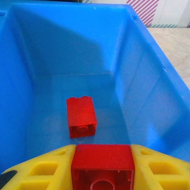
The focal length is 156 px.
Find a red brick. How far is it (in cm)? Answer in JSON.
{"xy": [103, 168], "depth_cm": 7.2}
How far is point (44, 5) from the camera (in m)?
0.174
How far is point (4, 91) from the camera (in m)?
0.134
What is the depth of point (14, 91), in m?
0.156
